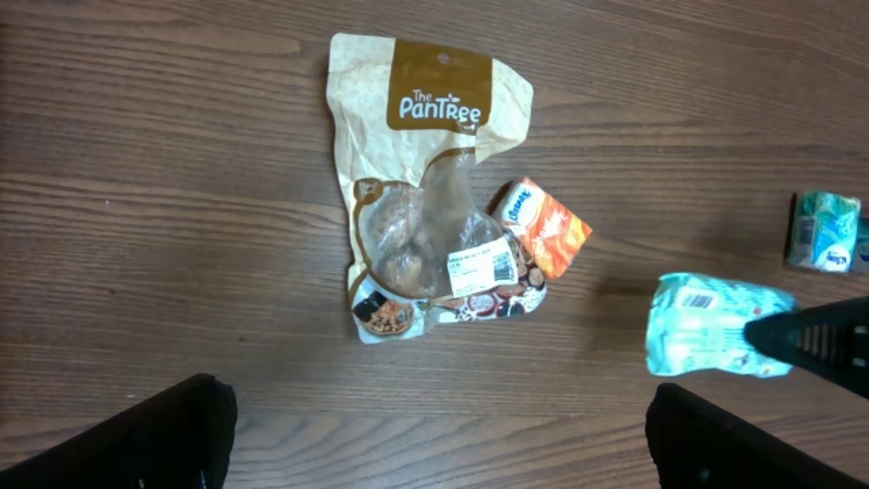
Q: After rotating the frame by 180°, which direction from the orange packet at (x=550, y=231), right or left, would you look to find the teal wrapper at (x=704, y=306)?
A: left
Q: If each half of the frame held a separate inventory, which half's inventory, left or right, would be missing the teal wrapper?
A: left
Q: If someone viewed this photo upside down, would the teal wrapper look higher than the orange packet at (x=550, y=231) to them?
A: yes
